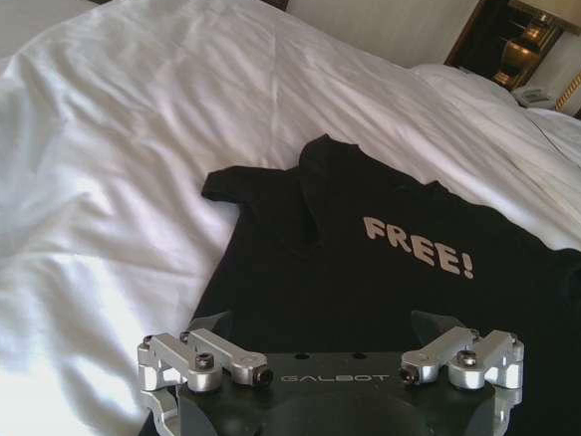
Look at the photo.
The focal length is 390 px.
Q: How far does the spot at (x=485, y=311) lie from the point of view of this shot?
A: 19.2 inches
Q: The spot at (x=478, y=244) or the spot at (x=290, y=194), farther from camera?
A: the spot at (x=478, y=244)
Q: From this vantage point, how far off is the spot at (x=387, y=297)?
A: 17.2 inches
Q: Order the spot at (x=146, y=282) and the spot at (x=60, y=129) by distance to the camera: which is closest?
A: the spot at (x=146, y=282)
